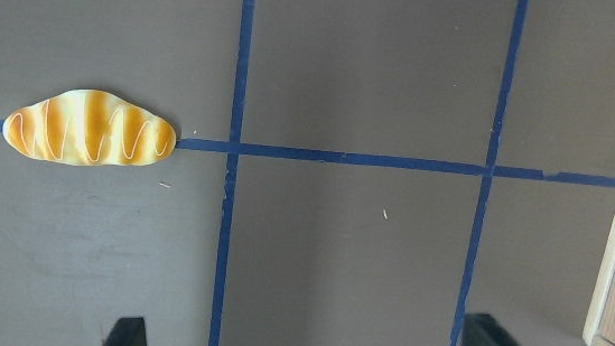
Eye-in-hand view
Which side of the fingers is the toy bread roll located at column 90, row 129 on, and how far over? 15.5 cm left
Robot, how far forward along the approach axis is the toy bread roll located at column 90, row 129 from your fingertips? 26.3 cm
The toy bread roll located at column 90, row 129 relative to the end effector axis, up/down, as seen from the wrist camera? 4.2 cm up
